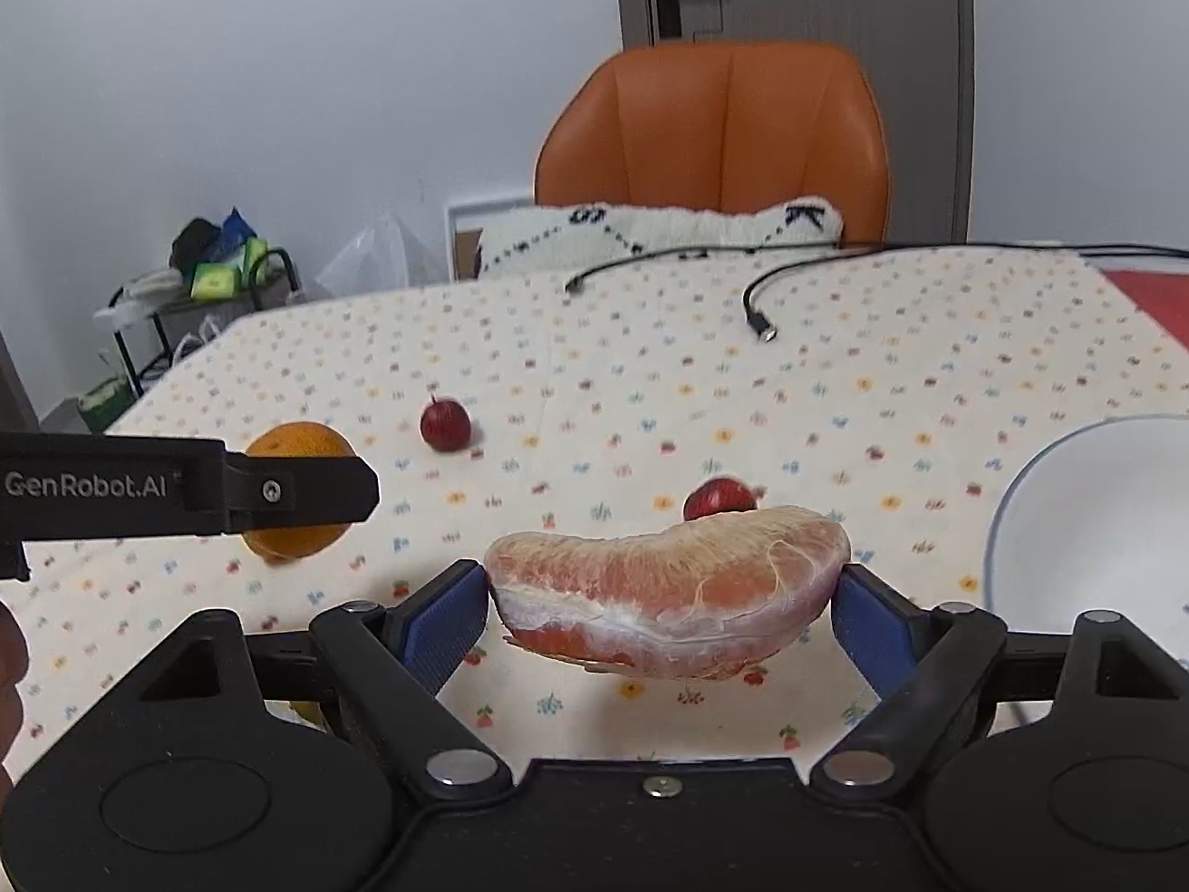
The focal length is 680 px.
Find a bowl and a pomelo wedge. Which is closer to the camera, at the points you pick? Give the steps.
Bowl: pixel (1097, 500), depth ≈ 20.4 cm
Pomelo wedge: pixel (668, 591), depth ≈ 11.6 cm
Comparison: 11.6 < 20.4
Closer to the camera: pomelo wedge
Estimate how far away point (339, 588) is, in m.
0.233
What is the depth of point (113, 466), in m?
0.091
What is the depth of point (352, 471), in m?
0.162
